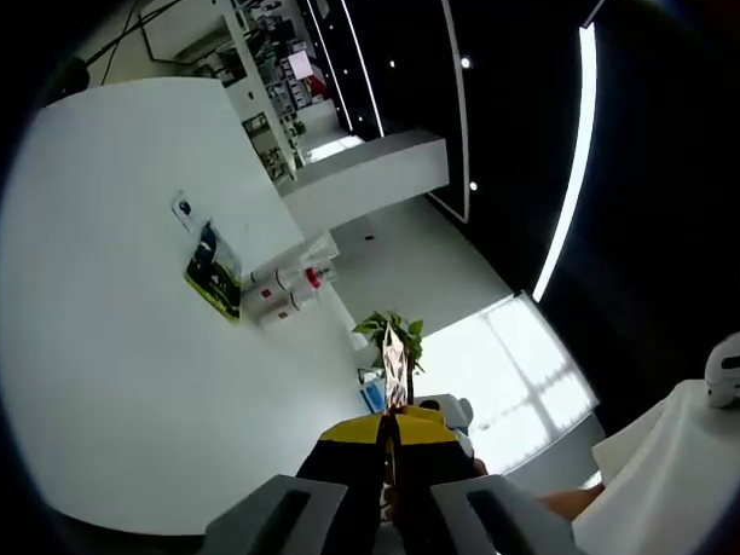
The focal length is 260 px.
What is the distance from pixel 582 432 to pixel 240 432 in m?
2.966

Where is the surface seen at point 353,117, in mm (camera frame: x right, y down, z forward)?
(-432, -3724, 5112)

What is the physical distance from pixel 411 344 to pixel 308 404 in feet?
2.789

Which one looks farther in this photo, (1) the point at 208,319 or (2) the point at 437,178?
(2) the point at 437,178

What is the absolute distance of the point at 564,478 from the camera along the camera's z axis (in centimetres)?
131.5

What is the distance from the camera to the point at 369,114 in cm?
471.9

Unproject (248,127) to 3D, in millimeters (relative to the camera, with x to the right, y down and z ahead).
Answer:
(-2175, -2683, 3590)

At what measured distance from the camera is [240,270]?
42.3 cm

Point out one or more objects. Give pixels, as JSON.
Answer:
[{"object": "white bench", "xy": [109, 354]}, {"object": "potted plant", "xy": [414, 342]}]

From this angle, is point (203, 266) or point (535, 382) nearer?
point (203, 266)

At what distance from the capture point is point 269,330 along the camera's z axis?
0.445 metres

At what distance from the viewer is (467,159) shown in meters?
2.659

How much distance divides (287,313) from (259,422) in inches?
7.57

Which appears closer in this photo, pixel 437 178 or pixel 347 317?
pixel 347 317

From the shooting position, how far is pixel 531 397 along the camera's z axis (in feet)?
6.507

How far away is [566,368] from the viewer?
2.020 metres

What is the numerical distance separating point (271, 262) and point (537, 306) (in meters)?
3.020

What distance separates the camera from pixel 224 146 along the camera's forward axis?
0.541 meters
